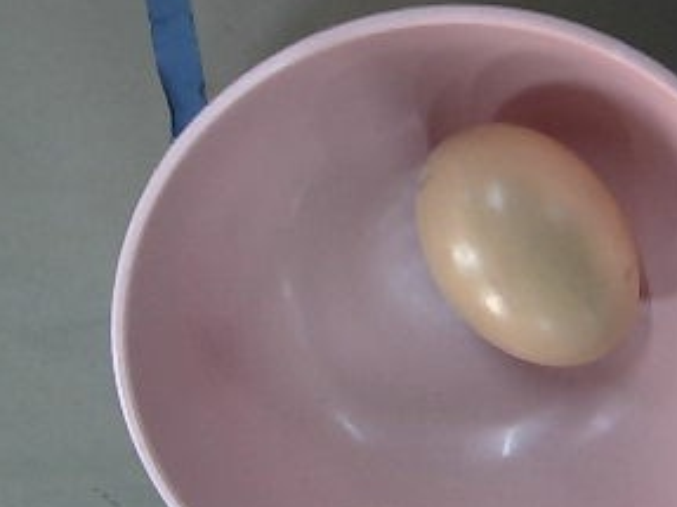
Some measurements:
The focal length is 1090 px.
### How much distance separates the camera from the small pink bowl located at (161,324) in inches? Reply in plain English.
9.1 inches from the camera.

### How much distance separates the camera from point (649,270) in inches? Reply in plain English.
9.6 inches from the camera.

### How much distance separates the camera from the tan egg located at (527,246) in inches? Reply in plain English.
8.8 inches from the camera.

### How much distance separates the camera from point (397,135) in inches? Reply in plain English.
9.6 inches from the camera.

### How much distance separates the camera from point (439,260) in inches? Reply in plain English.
9.3 inches from the camera.

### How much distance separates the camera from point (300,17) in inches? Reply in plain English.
10.0 inches from the camera.

